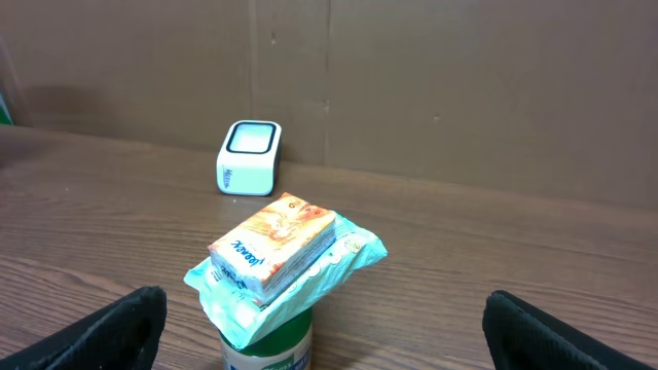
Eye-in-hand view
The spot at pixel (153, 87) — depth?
0.696 m, roughly.

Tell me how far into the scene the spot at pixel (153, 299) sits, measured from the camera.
0.090 m or so.

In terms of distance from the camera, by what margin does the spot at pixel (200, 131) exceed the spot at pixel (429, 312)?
Approximately 0.379 m.

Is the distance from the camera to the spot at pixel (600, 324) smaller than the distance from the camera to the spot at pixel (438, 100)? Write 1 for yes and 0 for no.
1

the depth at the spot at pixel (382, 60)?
Roughly 0.557 m from the viewpoint.

